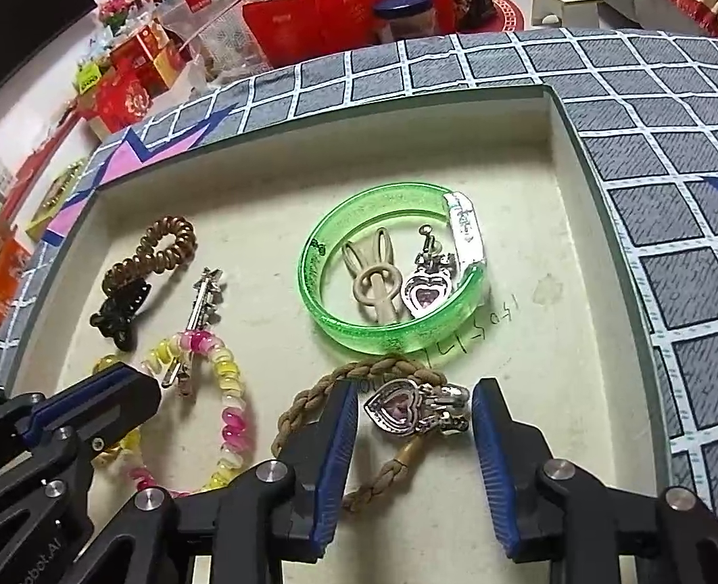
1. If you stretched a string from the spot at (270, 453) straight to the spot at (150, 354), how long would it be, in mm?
Best guess: 74 millimetres.
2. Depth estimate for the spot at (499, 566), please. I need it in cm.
Its depth is about 9.8 centimetres.
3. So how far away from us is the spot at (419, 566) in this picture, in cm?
Around 10.5 centimetres.
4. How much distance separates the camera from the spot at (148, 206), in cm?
I'd estimate 24.1 centimetres.
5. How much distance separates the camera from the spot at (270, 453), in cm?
Around 13.9 centimetres.
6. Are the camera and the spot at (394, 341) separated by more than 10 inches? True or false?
False
